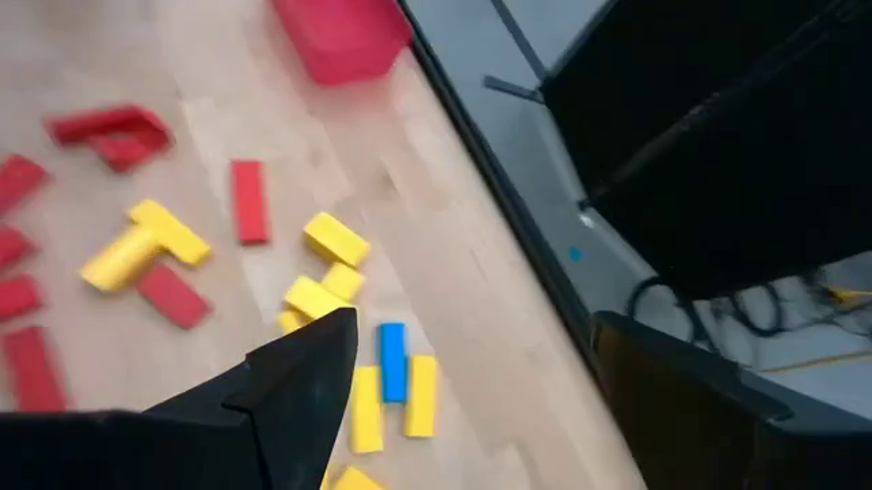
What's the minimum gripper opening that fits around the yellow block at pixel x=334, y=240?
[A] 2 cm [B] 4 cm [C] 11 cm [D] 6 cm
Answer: B
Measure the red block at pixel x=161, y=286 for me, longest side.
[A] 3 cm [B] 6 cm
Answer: B
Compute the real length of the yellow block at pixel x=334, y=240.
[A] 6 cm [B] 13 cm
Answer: A
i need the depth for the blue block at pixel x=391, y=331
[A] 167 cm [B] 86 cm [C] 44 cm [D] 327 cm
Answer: C
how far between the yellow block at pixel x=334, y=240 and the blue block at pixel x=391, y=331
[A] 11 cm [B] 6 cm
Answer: A
